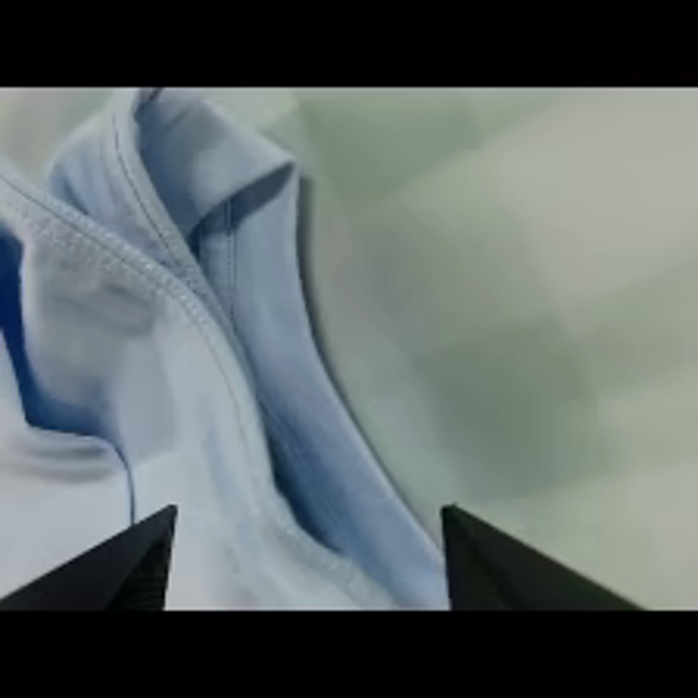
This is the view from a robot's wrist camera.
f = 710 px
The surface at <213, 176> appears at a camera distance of 20 centimetres.
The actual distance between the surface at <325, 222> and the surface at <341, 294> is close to 2 centimetres.
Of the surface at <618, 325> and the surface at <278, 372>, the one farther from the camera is the surface at <278, 372>.
